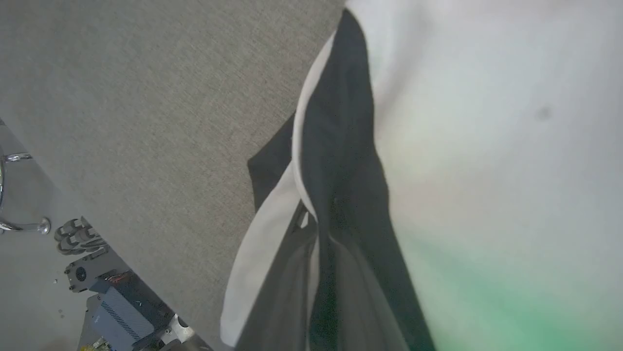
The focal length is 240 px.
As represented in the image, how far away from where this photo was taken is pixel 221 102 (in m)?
0.126
